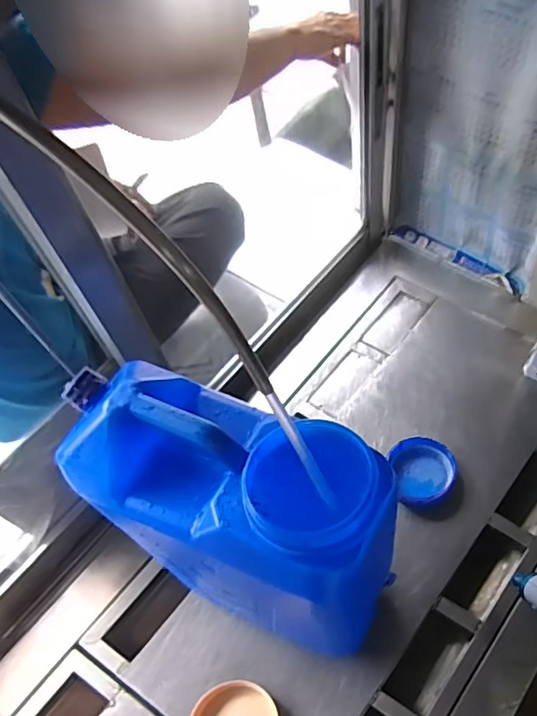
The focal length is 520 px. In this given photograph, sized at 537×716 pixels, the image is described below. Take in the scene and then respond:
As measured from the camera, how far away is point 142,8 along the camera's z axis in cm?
77.1

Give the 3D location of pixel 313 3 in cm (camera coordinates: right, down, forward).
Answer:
(13.0, -69.2, 139.7)

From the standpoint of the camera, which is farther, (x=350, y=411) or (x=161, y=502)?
(x=350, y=411)

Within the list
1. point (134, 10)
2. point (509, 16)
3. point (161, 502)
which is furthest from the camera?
point (509, 16)

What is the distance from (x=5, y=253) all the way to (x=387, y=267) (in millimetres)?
753

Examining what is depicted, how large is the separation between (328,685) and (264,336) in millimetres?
658

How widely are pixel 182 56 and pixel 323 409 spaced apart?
0.52 m

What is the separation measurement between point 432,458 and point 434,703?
426 millimetres

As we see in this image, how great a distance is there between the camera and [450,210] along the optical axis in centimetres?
118.5

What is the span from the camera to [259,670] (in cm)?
70.5

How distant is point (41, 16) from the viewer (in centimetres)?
71.8

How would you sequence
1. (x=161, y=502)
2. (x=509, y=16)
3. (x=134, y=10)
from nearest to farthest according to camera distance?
(x=161, y=502) < (x=134, y=10) < (x=509, y=16)

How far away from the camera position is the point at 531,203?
1.03 m

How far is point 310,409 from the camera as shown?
3.322ft

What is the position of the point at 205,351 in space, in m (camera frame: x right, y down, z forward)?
(-0.109, 0.014, 1.130)

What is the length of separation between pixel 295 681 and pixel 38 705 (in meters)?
0.40

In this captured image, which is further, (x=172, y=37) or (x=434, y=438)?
(x=434, y=438)

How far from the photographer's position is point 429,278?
1.21 m

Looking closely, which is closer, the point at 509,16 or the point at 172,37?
the point at 172,37

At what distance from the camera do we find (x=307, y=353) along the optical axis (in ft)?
3.71

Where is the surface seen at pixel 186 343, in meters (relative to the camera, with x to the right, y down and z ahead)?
(-0.141, 0.000, 1.111)

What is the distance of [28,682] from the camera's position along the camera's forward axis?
77.0 cm

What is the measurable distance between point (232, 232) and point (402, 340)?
393 millimetres
